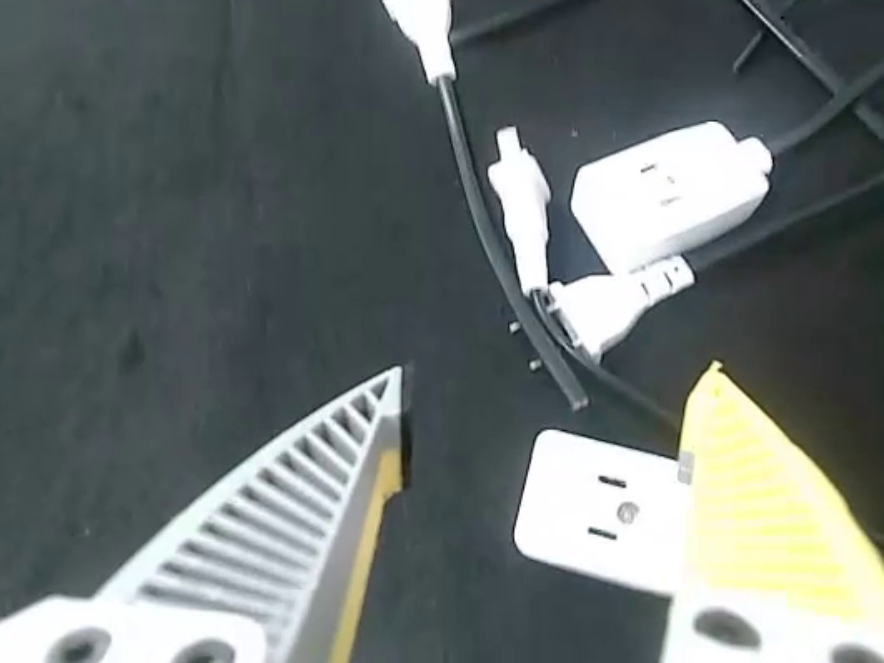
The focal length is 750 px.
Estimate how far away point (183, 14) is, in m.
0.276
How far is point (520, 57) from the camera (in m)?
0.251
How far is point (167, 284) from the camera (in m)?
0.226
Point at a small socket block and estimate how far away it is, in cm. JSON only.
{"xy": [601, 510], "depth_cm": 16.9}
